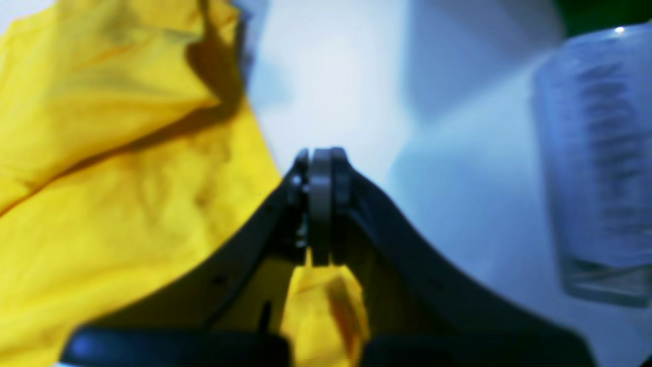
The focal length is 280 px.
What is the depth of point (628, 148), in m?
0.16
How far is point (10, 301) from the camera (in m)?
0.17
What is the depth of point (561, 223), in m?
0.17
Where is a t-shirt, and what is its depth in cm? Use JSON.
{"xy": [101, 203], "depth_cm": 18.1}
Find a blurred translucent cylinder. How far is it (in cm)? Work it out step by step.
Position in the image: (595, 167)
Opposite edges: (592, 32), (592, 300)
Span in pixels = 300 - 32 = 268 px
True span ≈ 16.6 cm
Distance from the camera = focal length * true span / span in pixels = 280 * 16.6 / 268 = 17.3 cm
